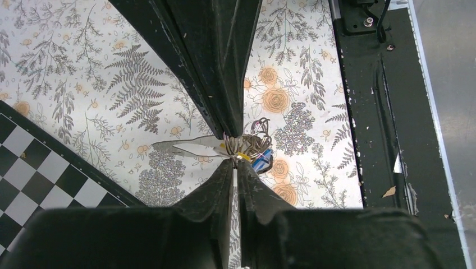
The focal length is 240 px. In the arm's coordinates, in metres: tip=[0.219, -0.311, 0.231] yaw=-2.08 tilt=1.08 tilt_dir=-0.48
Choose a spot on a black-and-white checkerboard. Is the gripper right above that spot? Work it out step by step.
Black-and-white checkerboard: at (48, 179)
Spot straight below the gripper: (244, 178)
Offset right in the picture ~ -0.287 m
Offset up in the picture ~ -0.002 m
Picture right, in the arm's axes = (cos(yaw), sin(yaw)) = (cos(-2.08), sin(-2.08)) = (-0.487, -0.873)
Picture up, in the arm's axes = (-sin(yaw), cos(yaw)) = (0.873, -0.487)
Move = offset right * picture right + offset up * picture up = -0.287 * (-0.487, -0.873) + (-0.002) * (0.873, -0.487) = (0.138, 0.252) m
New position = tip + move = (0.219, -0.311) + (0.138, 0.252) = (0.357, -0.059) m
Length of the move = sqrt(0.138**2 + 0.252**2) = 0.287 m
Lined up (within 0.02 m)? 0.287 >= 0.02, so no
